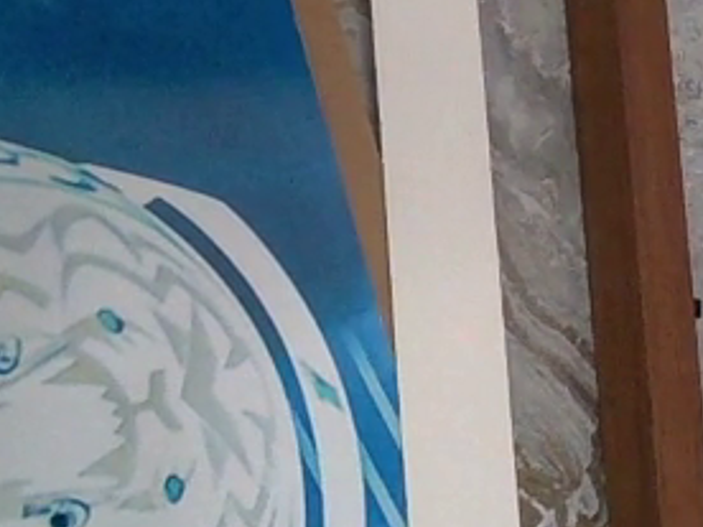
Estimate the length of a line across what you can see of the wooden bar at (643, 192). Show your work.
Actual span ≈ 2.1 cm
Opposite edges: (583, 198), (680, 189)
Span in the image = √((680 - 583)² + (198 - 189)²) = 97 px
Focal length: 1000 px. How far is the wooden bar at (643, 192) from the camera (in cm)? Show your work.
Distance from the camera = focal length · actual span / span in the image = 1000 · 2.1 / 97 = 21.6 cm
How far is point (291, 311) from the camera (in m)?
0.17
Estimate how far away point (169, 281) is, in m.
0.16
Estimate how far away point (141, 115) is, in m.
0.16
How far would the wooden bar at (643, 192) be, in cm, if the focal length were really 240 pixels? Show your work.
Distance from the camera = focal length · actual span / span in the image = 240 · 2.1 / 97 = 5.2 cm
